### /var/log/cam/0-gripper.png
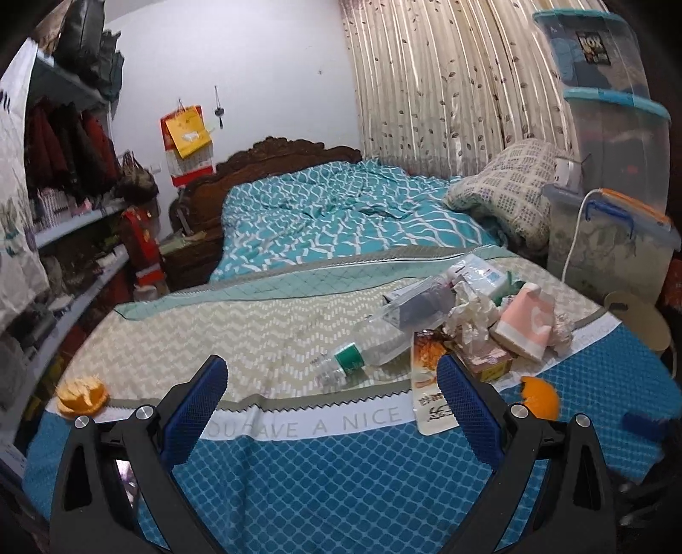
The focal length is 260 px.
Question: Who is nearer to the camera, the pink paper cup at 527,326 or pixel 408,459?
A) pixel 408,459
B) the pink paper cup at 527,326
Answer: A) pixel 408,459

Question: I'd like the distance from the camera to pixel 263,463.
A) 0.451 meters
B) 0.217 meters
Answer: B) 0.217 meters

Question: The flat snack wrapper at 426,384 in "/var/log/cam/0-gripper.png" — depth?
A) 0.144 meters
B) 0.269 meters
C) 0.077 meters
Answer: B) 0.269 meters

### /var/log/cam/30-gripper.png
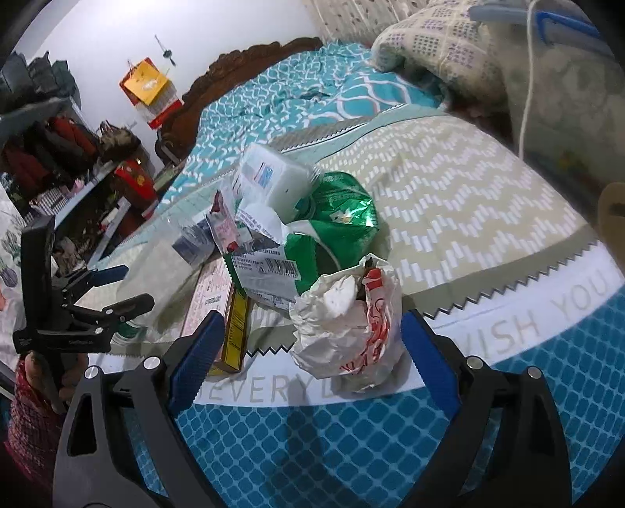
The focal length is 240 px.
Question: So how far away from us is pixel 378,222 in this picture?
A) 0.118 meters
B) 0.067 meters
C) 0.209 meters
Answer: C) 0.209 meters

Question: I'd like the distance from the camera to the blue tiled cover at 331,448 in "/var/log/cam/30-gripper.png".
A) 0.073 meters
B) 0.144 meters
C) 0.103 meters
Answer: C) 0.103 meters

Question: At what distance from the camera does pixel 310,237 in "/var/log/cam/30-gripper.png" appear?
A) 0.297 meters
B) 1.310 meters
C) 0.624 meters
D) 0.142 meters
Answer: D) 0.142 meters

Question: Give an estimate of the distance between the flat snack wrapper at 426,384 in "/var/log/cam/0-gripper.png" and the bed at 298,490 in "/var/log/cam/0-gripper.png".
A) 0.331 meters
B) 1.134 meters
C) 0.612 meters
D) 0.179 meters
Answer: D) 0.179 meters

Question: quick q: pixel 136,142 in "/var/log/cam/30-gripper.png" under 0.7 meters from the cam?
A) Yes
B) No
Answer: B) No

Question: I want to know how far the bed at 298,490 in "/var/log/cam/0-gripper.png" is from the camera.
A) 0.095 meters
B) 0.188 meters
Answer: B) 0.188 meters

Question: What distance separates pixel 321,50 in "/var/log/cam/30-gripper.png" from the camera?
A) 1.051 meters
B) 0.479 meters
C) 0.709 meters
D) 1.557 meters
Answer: D) 1.557 meters

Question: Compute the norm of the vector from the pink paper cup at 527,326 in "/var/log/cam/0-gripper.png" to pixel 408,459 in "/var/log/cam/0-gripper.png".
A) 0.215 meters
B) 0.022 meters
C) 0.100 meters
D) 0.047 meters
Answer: A) 0.215 meters

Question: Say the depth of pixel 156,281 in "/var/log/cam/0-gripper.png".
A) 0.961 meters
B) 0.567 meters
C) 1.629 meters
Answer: C) 1.629 meters

